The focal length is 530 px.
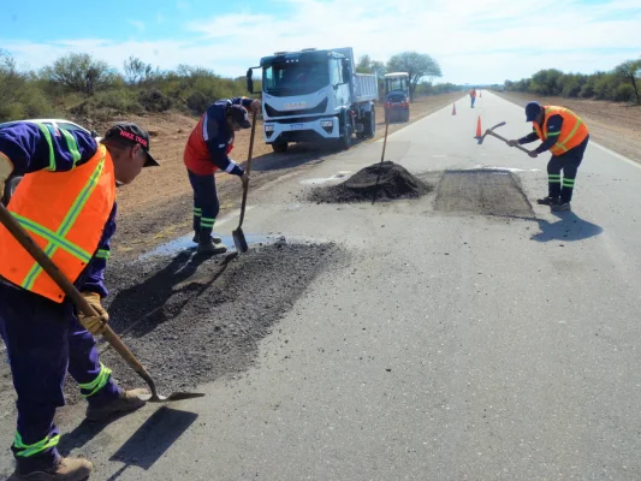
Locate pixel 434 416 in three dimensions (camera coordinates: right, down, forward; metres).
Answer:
(0.64, 0.99, 2.98)

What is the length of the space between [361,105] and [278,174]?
859 cm

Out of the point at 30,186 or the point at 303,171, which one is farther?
the point at 303,171

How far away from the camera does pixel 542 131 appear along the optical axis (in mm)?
8035

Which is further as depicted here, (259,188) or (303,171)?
(303,171)

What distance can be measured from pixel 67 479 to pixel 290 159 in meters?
12.9

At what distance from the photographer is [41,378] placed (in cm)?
241

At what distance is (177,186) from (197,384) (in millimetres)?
8814

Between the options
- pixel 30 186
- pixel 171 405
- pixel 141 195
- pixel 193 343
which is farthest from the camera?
pixel 141 195

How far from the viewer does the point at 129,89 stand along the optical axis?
29374mm

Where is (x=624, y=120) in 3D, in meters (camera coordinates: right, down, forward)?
(16.27, -6.40, 28.51)

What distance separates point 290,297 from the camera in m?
4.70

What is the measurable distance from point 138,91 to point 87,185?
91.5 feet

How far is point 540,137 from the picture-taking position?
27.2 ft

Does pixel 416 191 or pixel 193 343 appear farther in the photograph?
pixel 416 191

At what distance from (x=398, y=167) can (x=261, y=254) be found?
431 centimetres

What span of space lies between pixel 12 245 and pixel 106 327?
0.55 meters

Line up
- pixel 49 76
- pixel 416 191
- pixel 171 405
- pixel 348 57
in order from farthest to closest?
1. pixel 49 76
2. pixel 348 57
3. pixel 416 191
4. pixel 171 405

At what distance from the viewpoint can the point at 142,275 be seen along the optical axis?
5.24 meters

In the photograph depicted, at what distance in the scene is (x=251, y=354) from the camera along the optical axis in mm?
3755

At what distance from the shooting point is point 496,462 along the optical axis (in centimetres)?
261

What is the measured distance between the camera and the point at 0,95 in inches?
707

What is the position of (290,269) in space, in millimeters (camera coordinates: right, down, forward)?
(-307, 299, 5367)
